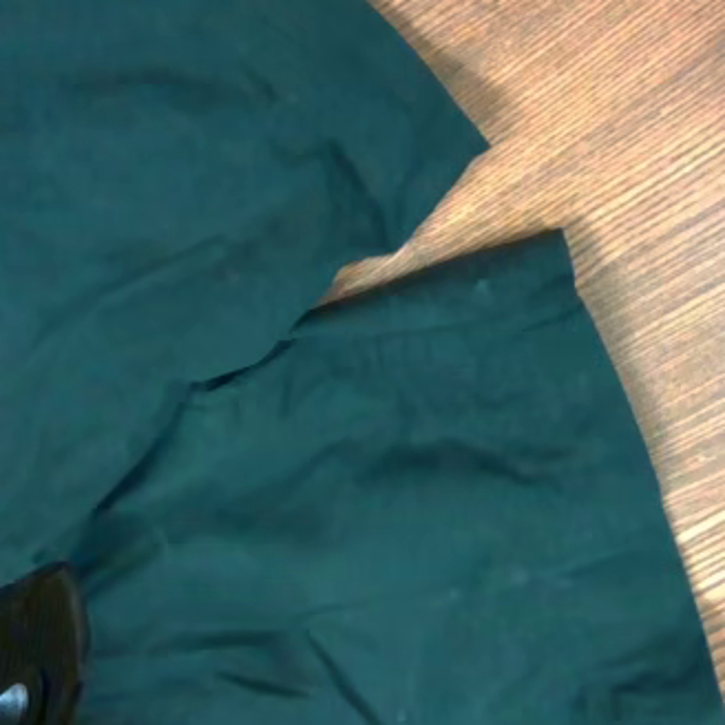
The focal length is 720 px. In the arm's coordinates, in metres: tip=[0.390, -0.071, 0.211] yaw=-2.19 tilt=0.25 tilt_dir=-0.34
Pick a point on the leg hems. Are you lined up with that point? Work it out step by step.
Leg hems: pixel (518, 279)
Where the gripper would land: (482, 327)
Gap right in the picture ≈ 0.015 m
Gap up in the picture ≈ 0.020 m
Picture right, in the arm's axes = (cos(yaw), sin(yaw)) = (cos(-2.19), sin(-2.19)) = (-0.580, -0.814)
Picture up, in the arm's axes = (-sin(yaw), cos(yaw)) = (0.814, -0.580)
Move = gap right × picture right + gap up × picture up = 0.015 × (-0.580, -0.814) + 0.020 × (0.814, -0.580) = (0.008, -0.024) m
Goal = tip + move = (0.390, -0.071) + (0.008, -0.024) = (0.398, -0.095) m
Distance to move = √(0.008² + (-0.024)²) = 0.025 m
Lined up (within 0.02 m)? 0.025 ≥ 0.02, so no
